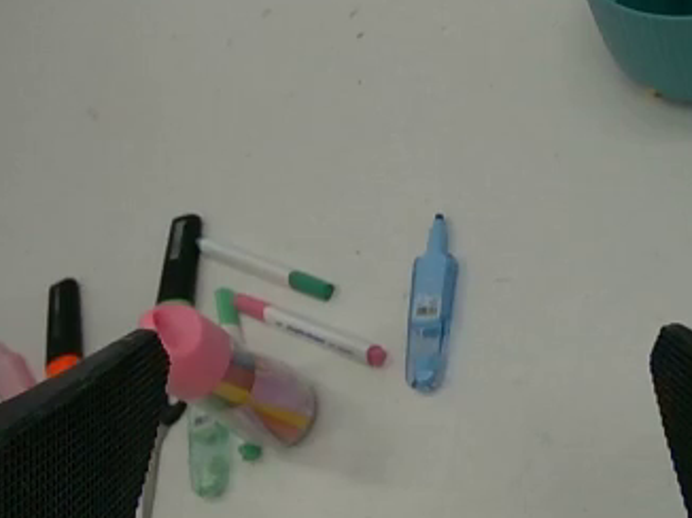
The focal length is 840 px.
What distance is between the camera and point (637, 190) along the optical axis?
0.474 meters

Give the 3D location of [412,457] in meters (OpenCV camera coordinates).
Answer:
(0.038, 0.110, 0.467)

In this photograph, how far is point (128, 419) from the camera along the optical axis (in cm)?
13.3

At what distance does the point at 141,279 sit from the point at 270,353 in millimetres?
141

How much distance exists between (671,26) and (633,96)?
0.093 metres

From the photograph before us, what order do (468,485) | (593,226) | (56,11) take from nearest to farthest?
(468,485) → (593,226) → (56,11)

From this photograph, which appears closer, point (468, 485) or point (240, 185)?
point (468, 485)

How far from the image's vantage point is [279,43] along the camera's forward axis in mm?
682

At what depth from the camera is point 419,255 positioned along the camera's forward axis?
1.725 ft

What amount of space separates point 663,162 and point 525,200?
85 mm

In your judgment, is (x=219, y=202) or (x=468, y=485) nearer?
(x=468, y=485)

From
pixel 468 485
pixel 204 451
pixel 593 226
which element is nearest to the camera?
pixel 468 485

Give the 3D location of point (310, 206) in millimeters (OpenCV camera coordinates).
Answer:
(-24, -36, 585)

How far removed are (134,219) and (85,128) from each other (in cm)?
13.5

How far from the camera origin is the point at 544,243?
48.8cm

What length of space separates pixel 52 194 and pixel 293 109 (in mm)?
235

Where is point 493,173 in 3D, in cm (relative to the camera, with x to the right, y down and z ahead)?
(9.4, -5.5, 52.7)

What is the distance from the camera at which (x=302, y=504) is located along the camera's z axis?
48.7 centimetres

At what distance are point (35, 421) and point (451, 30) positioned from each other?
0.543 m

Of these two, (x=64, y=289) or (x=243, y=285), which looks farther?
(x=64, y=289)

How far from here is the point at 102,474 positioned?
0.402ft

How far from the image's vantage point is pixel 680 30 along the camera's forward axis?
0.414m

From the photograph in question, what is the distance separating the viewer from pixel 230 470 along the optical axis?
0.519m
